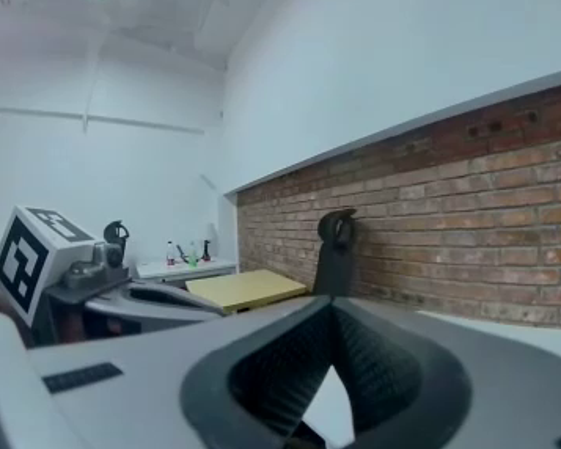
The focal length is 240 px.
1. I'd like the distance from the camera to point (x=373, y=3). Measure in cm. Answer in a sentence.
The camera sees point (x=373, y=3) at a depth of 67.3 cm.
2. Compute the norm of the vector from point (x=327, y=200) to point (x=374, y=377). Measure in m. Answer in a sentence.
distance from point (x=327, y=200) to point (x=374, y=377) is roughly 1.141 m
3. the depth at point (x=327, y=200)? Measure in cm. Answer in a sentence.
Point (x=327, y=200) lies at roughly 119.0 cm from the camera.
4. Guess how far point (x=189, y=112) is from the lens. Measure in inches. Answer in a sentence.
From the lens, point (x=189, y=112) is about 90.1 in away.
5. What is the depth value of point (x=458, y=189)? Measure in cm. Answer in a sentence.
Point (x=458, y=189) appears at a camera distance of 60.6 cm.
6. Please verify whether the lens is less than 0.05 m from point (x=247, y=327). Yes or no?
No.
